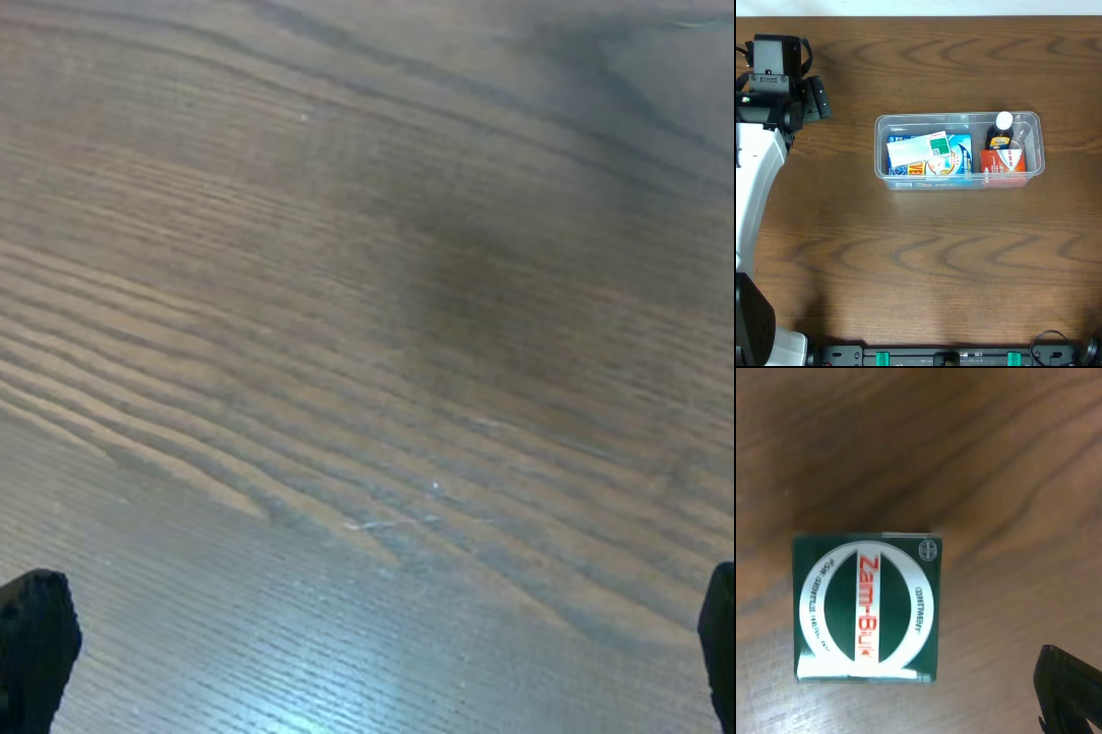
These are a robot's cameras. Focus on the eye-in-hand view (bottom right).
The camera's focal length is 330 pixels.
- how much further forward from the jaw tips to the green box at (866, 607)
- 43 mm
